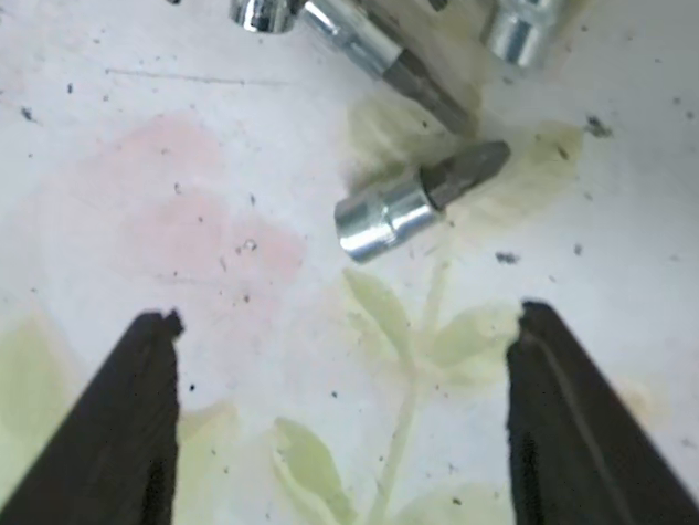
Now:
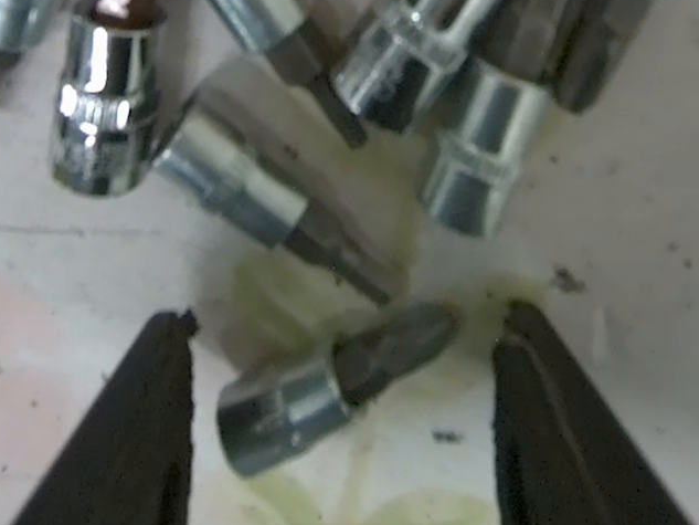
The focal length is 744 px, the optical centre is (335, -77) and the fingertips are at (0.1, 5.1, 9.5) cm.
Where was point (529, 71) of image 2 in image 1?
out of view
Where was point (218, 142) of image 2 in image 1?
[341, 0]
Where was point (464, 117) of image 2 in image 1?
out of view
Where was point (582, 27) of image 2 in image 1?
out of view
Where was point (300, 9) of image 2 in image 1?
out of view
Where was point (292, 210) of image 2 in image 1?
[391, 52]
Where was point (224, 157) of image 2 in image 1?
[345, 11]
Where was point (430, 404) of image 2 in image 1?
[494, 230]
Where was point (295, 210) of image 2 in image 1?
[393, 52]
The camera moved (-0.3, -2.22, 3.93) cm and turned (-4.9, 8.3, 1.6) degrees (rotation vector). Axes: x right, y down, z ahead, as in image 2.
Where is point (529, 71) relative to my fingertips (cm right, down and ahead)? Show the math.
Match in image 1: out of view, so can't triangulate
Estimated depth ~ 7.9 cm
Right of the camera = (x - centre x) * depth / focal length = (529 - 335) * 7.9 / 744 = 2.1 cm
Down from the camera = (y - centre y) * depth / focal length = (71 - (-77)) * 7.9 / 744 = 1.6 cm
From the fingertips = (right, down, depth) - fingertips = (2.1, 1.6, 7.9) - (0.1, 5.1, 9.5) = (2.0, -3.5, -1.6) cm
Between the fingers? no
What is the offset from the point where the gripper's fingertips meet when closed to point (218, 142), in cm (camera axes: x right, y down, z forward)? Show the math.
Match in image 1: (341, 0)
Lens distortion: small
Without the rotation = (341, 0) rotated by (4.9, -8.3, -1.6) degrees = (234, -62)
Parallax in y = -62 - 142 = -204 px
Pixels from centre = -62 - (-77) = 15 px
Depth = (focal length * move down - pixels from centre * move ahead) / parallax = (744 * (-2.22) - 15 * 3.93) / (-204) = (-1651.68 - 58.95) / (-204) = -1710.63 / (-204) = 8.4 cm
Right of the camera ~ -1.3 cm
Down from the camera ~ 2.3 cm
From the fingertips = (right, down, depth) - fingertips = (-1.3, 2.3, 8.4) - (0.1, 5.1, 9.5) = (-1.4, -2.8, -1.1) cm
Between the fingers? no
